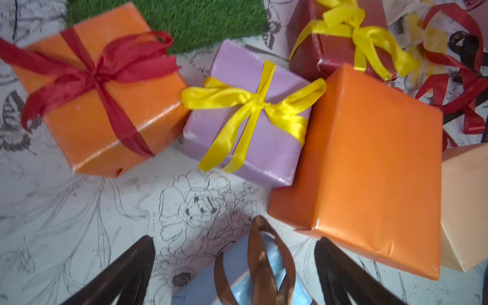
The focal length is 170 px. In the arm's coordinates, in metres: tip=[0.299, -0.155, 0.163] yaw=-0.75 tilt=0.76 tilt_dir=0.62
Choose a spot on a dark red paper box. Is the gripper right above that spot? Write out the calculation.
Dark red paper box: at (322, 52)
Going straight down, the gripper lands at: (215, 218)
Offset right in the image ≈ 0.136 m
Offset up in the image ≈ 0.207 m
Image right, in the arm's axes = (cos(yaw), sin(yaw)) = (cos(-0.75), sin(-0.75)) = (0.732, -0.682)
Image up, in the arm's axes = (-sin(yaw), cos(yaw)) = (0.682, 0.732)
Move = offset right * image right + offset up * image up = 0.136 * (0.732, -0.682) + 0.207 * (0.682, 0.732) = (0.241, 0.059) m
New position = tip + move = (0.299, -0.155) + (0.241, 0.059) = (0.540, -0.096) m
Length of the move = sqrt(0.241^2 + 0.059^2) = 0.248 m
Lined up (within 0.02 m)? 0.248 >= 0.02, so no
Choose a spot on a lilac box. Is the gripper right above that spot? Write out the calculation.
Lilac box: at (268, 168)
Going straight down, the gripper lands at: (215, 218)
Offset right in the image ≈ 0.049 m
Offset up in the image ≈ 0.054 m
Image right, in the arm's axes = (cos(yaw), sin(yaw)) = (cos(-0.75), sin(-0.75)) = (0.732, -0.682)
Image up, in the arm's axes = (-sin(yaw), cos(yaw)) = (0.682, 0.732)
Move = offset right * image right + offset up * image up = 0.049 * (0.732, -0.682) + 0.054 * (0.682, 0.732) = (0.073, 0.006) m
New position = tip + move = (0.299, -0.155) + (0.073, 0.006) = (0.372, -0.149) m
Length of the move = sqrt(0.073^2 + 0.006^2) = 0.073 m
Lined up (within 0.02 m)? 0.073 >= 0.02, so no
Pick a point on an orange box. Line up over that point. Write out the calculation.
Orange box: at (361, 197)
Going straight down, the gripper lands at: (215, 218)
Offset right in the image ≈ 0.129 m
Offset up in the image ≈ 0.024 m
Image right, in the arm's axes = (cos(yaw), sin(yaw)) = (cos(-0.75), sin(-0.75)) = (0.732, -0.682)
Image up, in the arm's axes = (-sin(yaw), cos(yaw)) = (0.682, 0.732)
Move = offset right * image right + offset up * image up = 0.129 * (0.732, -0.682) + 0.024 * (0.682, 0.732) = (0.111, -0.070) m
New position = tip + move = (0.299, -0.155) + (0.111, -0.070) = (0.410, -0.225) m
Length of the move = sqrt(0.111^2 + (-0.070)^2) = 0.131 m
Lined up before the move (within 0.02 m)? 0.131 >= 0.02, so no
